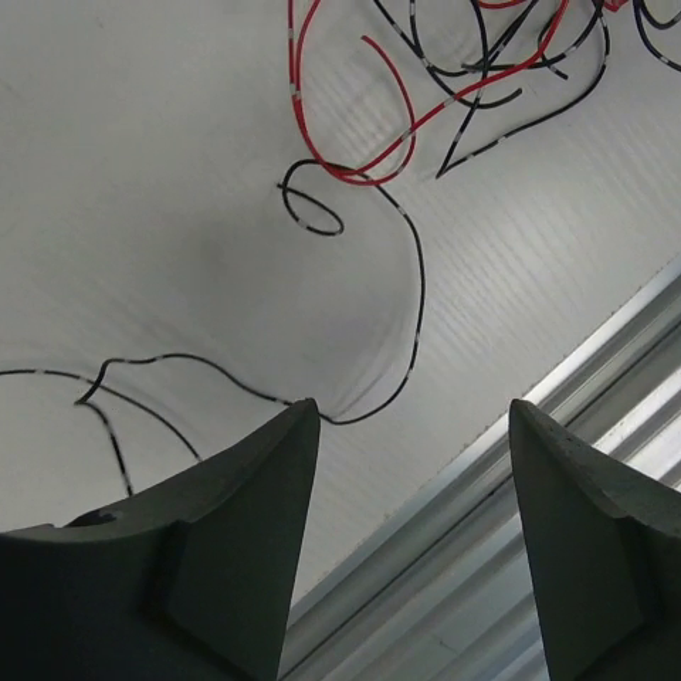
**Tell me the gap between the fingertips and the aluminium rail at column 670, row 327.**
Roughly 0.138 meters.

